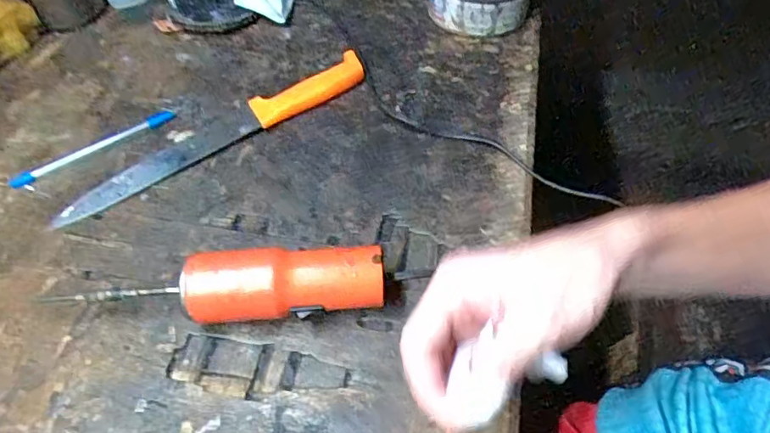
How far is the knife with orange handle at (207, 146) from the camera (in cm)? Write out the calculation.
Edges: (53, 219), (362, 63)
Physical span across the view ~ 30.0 cm
Span in the image = sqrt((362 - 53)**2 + (219 - 63)**2) = 346 px
Focal length ~ 530 px
Depth = focal length * physical span / span in the image = 530 * 30.0 / 346 = 46.0 cm
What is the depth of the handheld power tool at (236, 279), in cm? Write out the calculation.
Edges: (47, 298), (384, 277)
Physical span across the view ~ 22.1 cm
Span in the image = sqrt((384 - 47)**2 + (298 - 277)**2) = 338 px
Depth = focal length * physical span / span in the image = 530 * 22.1 / 338 = 34.7 cm
